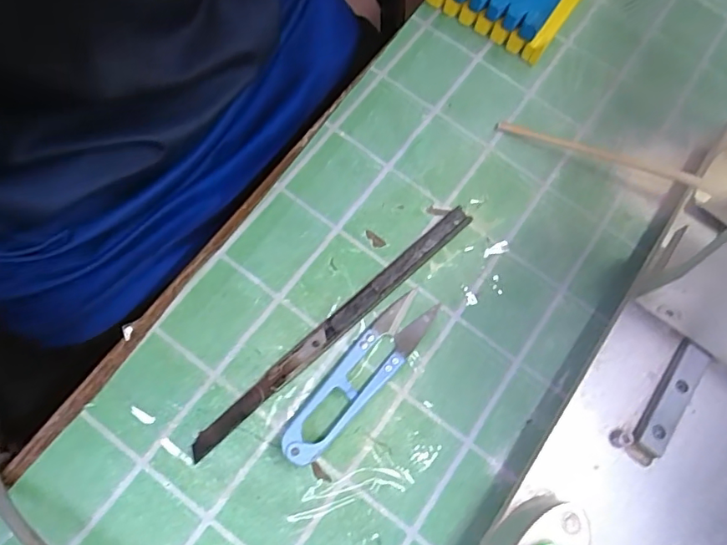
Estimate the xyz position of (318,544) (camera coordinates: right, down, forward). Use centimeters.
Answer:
(-2.0, 12.1, 23.7)

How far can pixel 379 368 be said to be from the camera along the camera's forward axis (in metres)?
0.262

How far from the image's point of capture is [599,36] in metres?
0.341

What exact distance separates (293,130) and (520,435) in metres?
0.247

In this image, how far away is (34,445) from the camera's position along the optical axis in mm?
238

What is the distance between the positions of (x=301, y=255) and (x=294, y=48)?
0.180 metres

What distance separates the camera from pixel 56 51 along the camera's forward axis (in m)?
0.283

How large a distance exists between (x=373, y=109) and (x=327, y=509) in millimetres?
214

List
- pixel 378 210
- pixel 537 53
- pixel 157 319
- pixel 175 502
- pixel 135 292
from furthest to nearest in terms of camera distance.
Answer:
pixel 135 292
pixel 537 53
pixel 378 210
pixel 157 319
pixel 175 502

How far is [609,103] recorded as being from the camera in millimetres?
327

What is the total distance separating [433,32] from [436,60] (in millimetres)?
21

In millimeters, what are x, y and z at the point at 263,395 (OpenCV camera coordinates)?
(-47, 58, 251)

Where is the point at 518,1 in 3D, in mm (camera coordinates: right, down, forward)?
(90, -158, 312)

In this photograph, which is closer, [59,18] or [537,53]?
[59,18]

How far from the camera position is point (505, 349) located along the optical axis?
273mm

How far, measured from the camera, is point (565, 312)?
0.286 metres

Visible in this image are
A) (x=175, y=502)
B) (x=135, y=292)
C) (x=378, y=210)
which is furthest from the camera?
(x=135, y=292)

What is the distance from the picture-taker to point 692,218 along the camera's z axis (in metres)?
0.283

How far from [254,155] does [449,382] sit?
206 millimetres

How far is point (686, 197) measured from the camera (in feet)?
0.960

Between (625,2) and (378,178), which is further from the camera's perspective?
(625,2)

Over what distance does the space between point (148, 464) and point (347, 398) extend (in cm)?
9.4

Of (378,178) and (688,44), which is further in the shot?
(688,44)
